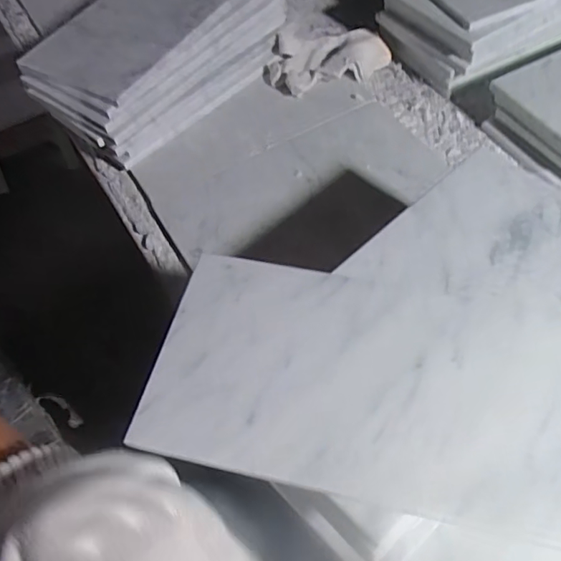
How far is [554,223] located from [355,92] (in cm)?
35.6

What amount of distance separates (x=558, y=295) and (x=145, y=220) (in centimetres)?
43.0

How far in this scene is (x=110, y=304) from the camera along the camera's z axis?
184.1 centimetres

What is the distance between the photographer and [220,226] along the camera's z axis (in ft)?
1.916

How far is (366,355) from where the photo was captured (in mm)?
348

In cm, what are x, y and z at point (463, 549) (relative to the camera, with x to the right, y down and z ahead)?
(13.6, 20.0, 37.3)

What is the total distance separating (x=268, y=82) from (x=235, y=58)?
0.050 metres

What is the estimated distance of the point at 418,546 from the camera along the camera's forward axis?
0.372 m

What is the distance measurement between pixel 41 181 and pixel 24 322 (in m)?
0.482

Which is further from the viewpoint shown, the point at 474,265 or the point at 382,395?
the point at 474,265

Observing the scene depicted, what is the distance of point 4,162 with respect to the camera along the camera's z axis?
1725mm

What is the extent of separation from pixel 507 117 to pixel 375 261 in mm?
342

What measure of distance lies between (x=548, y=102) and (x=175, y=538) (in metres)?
0.590

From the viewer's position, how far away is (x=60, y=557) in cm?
22.1

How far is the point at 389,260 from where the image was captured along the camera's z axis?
0.398 metres

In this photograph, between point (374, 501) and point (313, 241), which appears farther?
point (313, 241)

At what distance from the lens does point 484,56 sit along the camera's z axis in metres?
0.655

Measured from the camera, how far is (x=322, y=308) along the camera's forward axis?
1.223 feet

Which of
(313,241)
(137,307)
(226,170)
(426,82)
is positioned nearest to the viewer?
(313,241)

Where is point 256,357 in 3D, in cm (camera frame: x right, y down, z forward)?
(-1.6, 5.3, 35.5)

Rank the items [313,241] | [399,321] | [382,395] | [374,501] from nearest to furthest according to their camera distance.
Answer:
[374,501] < [382,395] < [399,321] < [313,241]

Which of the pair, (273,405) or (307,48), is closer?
(273,405)

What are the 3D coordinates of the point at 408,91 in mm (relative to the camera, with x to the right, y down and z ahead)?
(164, -238, 708)
